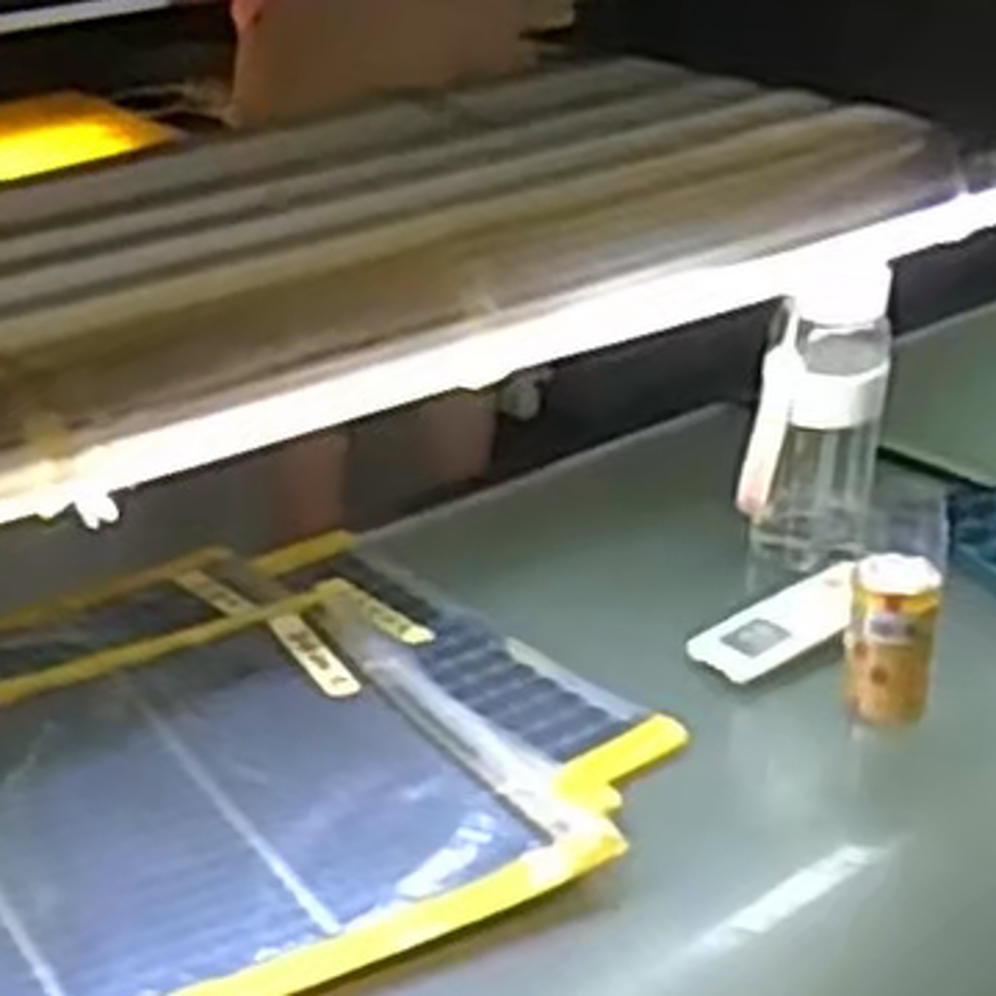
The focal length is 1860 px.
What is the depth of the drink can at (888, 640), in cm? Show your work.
Edge pixels: (898, 551), (882, 730)
Real size: about 10.9 cm
Apparent size = sqrt((898 - 882)^2 + (730 - 551)^2) = 180 px
Distance = focal length * real size / apparent size = 1860 * 10.9 / 180 = 112.6 cm
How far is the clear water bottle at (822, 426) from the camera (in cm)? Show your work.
Edge pixels: (837, 276), (789, 584)
Real size: about 21.2 cm
Apparent size = sqrt((837 - 789)^2 + (584 - 276)^2) = 312 px
Distance = focal length * real size / apparent size = 1860 * 21.2 / 312 = 126.4 cm
